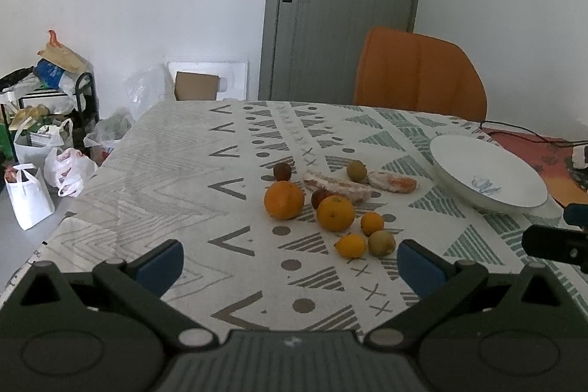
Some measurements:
Compared with the dull greenish round fruit at pixel 381,243, is the small orange at pixel 284,199 further right or left in the photo?

left

Fingers open to 2.7 cm. Is the small orange at pixel 284,199 too wide for them? (Y/N)

Y

In the camera's frame, what displacement brings the smaller orange at pixel 371,221 to where the dull greenish round fruit at pixel 381,243 is? Give left/right, up/down and forward/back. Measure in cm.

0.3 to the right, 1.6 down, 2.8 back

